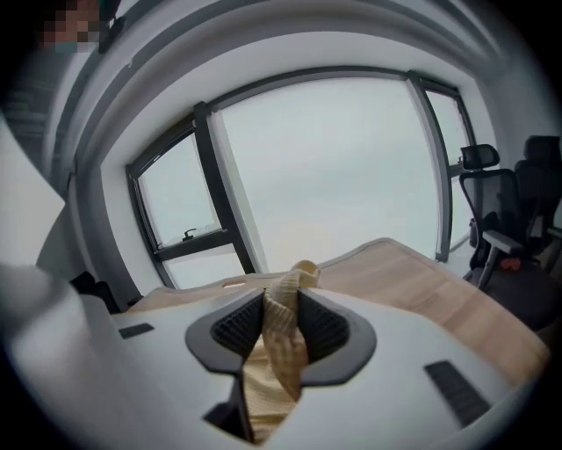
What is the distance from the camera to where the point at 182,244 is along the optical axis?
0.878 m

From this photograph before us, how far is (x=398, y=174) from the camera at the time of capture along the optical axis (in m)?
0.706

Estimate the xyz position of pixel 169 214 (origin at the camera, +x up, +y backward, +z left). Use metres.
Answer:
(0.063, -0.902, 0.922)

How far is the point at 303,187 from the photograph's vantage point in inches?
30.93

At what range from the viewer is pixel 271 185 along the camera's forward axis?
0.798 meters

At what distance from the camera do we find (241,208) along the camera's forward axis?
83.8 centimetres

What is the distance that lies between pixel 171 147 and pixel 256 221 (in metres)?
0.855

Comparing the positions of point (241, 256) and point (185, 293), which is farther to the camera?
point (241, 256)

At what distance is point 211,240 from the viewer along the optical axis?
83.6 centimetres

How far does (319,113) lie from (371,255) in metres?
0.840

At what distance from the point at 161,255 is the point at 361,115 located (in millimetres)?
1902

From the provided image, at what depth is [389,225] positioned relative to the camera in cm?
79.1

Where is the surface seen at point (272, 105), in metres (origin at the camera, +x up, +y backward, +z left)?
(0.749, -0.679, 0.051)

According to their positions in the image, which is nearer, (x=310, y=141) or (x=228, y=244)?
(x=310, y=141)

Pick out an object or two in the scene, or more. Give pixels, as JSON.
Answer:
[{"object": "ribbed fabric", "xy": [279, 352]}]

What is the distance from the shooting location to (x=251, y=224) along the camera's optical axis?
0.864 m

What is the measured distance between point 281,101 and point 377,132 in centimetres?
65.7
